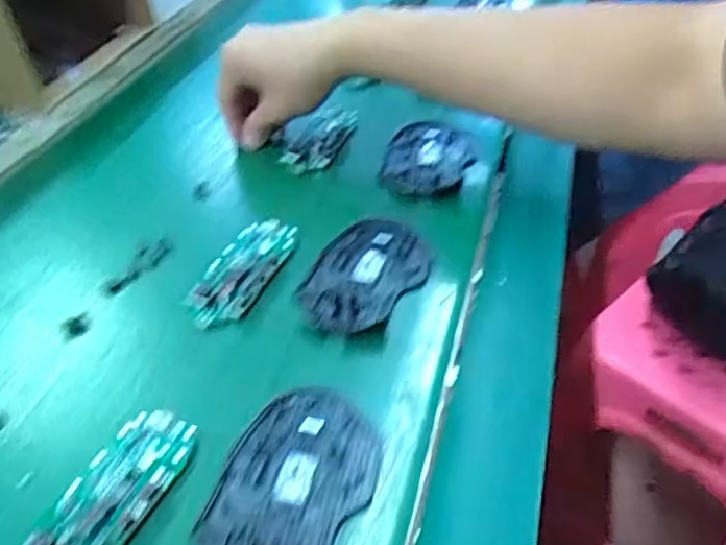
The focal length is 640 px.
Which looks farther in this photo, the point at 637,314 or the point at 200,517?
the point at 637,314

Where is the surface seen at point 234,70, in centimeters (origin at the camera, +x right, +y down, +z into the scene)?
(-10.1, -15.7, 49.7)

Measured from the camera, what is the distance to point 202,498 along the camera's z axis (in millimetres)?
305

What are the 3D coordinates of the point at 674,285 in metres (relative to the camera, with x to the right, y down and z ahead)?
(0.372, 0.016, 0.762)

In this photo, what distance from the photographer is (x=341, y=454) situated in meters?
0.320

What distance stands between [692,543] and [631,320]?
55.5 centimetres

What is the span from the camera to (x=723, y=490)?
669mm

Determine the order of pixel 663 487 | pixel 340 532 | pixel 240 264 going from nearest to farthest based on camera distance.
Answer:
1. pixel 340 532
2. pixel 240 264
3. pixel 663 487

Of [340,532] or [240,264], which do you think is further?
[240,264]

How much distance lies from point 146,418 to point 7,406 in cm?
8.6

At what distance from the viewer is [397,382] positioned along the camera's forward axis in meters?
0.355

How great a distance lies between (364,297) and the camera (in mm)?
401

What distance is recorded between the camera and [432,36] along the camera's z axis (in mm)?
438

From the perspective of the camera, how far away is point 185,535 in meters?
0.290

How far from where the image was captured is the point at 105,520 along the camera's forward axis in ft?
0.966

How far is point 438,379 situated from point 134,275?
223 mm

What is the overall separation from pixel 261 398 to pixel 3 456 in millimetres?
136

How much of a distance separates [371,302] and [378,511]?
0.136 metres

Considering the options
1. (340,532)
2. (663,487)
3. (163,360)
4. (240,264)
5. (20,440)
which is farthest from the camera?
(663,487)

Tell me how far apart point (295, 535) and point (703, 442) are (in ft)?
1.787

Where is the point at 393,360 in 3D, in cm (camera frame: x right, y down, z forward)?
(1.8, 5.1, 36.7)

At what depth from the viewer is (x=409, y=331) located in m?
0.383

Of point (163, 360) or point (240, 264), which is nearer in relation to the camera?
point (163, 360)
